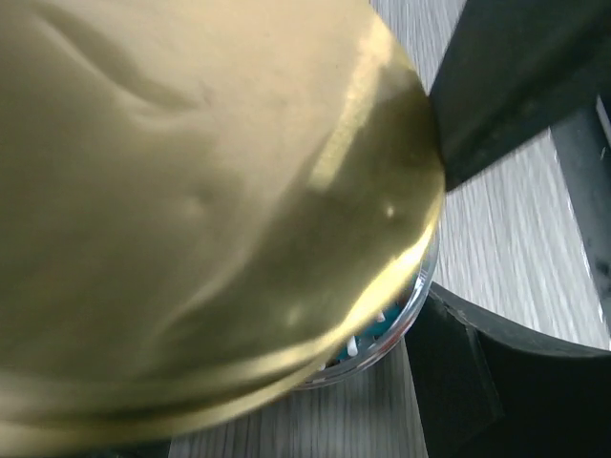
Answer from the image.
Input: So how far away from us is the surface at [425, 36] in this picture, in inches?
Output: The camera is 8.9 in from the surface at [425, 36].
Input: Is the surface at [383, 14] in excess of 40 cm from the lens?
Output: No.
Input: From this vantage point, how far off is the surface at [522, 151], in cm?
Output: 18.7 cm.
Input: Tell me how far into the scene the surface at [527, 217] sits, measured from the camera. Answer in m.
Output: Around 0.171 m.
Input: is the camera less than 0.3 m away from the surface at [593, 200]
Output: Yes.
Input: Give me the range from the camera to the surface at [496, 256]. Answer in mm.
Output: The surface at [496, 256] sits about 163 mm away.
